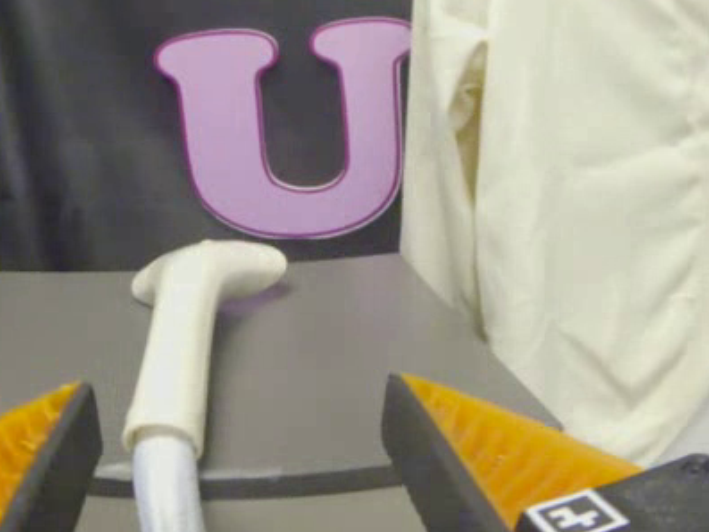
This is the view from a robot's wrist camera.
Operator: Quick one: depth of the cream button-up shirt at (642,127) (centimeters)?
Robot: 33.9 cm or so.
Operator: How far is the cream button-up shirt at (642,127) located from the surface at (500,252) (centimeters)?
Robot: ~13.2 cm
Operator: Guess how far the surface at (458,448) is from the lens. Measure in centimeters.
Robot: Estimated at 11.9 cm.
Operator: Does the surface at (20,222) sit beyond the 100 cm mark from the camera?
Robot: No.
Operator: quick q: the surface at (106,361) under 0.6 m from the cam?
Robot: Yes.
